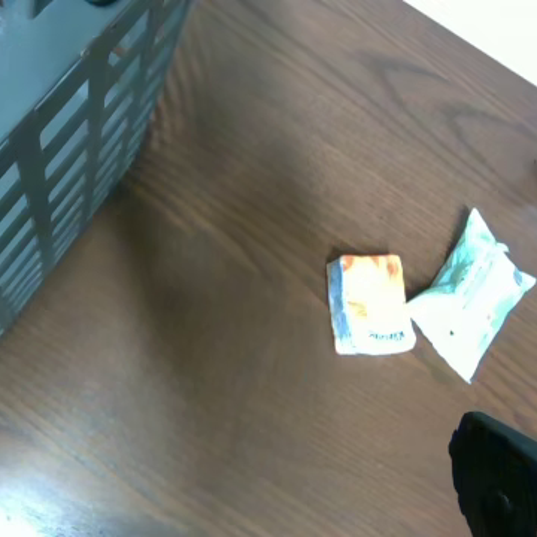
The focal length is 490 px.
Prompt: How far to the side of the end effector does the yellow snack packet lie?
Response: 0.116m to the right.

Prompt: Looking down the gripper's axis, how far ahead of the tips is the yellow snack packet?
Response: 0.233m.

